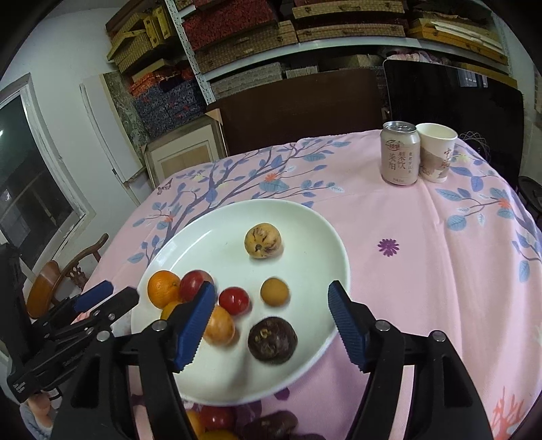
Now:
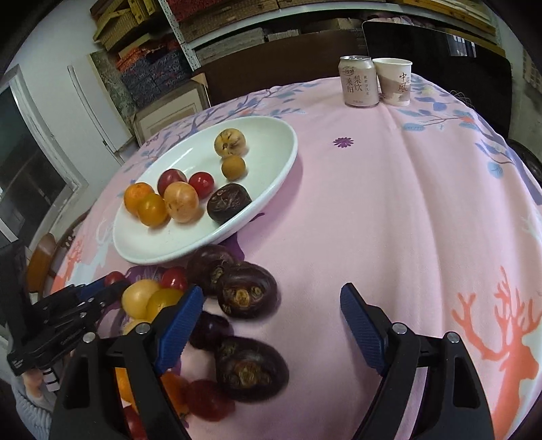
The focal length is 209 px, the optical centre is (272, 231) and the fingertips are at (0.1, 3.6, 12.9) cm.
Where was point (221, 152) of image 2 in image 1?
[253, 253]
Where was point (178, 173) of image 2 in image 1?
[203, 277]
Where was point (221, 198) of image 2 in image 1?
[266, 343]
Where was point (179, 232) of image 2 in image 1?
[213, 352]
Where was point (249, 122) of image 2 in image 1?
[284, 211]
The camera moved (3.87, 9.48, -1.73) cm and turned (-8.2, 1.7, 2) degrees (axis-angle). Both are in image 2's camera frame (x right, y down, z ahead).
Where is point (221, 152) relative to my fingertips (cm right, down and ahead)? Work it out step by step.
In image 1: (253, 253)
Lens distortion: too large to triangulate
Depth by eye ~ 25.2 cm
Right of the camera ~ -6.6 cm
Down from the camera ~ -10.3 cm
From the fingertips = (right, down, depth) - fingertips = (-6.6, -10.3, 25.2) - (0.1, 3.6, 12.9) = (-6.7, -13.9, 12.3) cm
Would closing now pinch that exact spot? no
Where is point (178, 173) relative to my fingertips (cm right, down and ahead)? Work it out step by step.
In image 1: (203, 277)
Lens distortion: too large to triangulate
Depth by eye ~ 22.8 cm
Right of the camera ~ -11.4 cm
Down from the camera ~ -7.0 cm
From the fingertips = (right, down, depth) - fingertips = (-11.4, -7.0, 22.8) - (0.1, 3.6, 12.9) = (-11.5, -10.6, 9.9) cm
Would closing now pinch that exact spot? no
